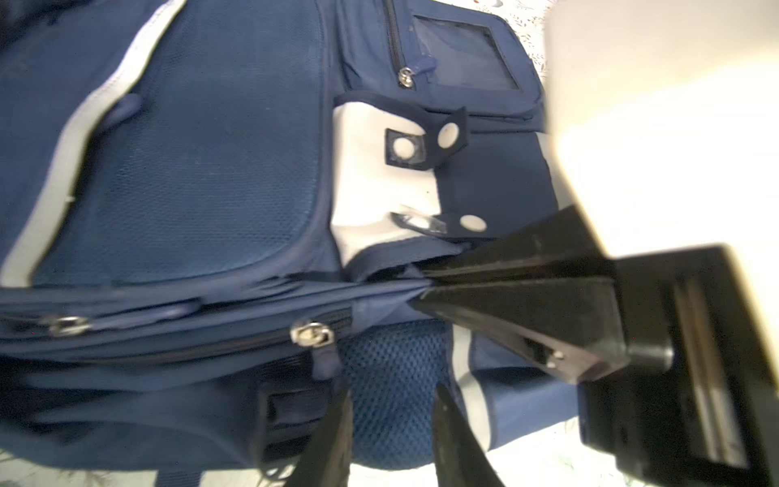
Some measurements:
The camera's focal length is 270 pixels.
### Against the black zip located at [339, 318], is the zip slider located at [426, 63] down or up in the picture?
Up.

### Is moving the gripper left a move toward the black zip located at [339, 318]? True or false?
True.

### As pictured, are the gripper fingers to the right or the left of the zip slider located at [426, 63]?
Left.

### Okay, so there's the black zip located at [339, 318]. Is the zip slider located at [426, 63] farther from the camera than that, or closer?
Farther.

